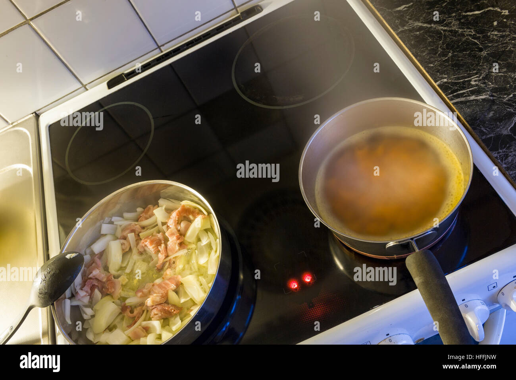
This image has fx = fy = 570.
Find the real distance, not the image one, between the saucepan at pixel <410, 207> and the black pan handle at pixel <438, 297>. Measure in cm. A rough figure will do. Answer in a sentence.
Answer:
The segment joining the saucepan at pixel <410, 207> and the black pan handle at pixel <438, 297> has a length of 14 cm.
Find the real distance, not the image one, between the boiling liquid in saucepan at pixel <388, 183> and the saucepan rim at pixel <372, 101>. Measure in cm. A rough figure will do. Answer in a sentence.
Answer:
The 3D distance between the boiling liquid in saucepan at pixel <388, 183> and the saucepan rim at pixel <372, 101> comes to 10 cm.
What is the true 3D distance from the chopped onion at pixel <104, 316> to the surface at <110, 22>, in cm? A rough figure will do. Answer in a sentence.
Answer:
The estimated distance from the surface at <110, 22> to the chopped onion at pixel <104, 316> is 49 cm.
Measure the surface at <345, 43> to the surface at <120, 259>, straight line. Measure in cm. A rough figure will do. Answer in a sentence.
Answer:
distance from the surface at <345, 43> to the surface at <120, 259> is roughly 48 cm
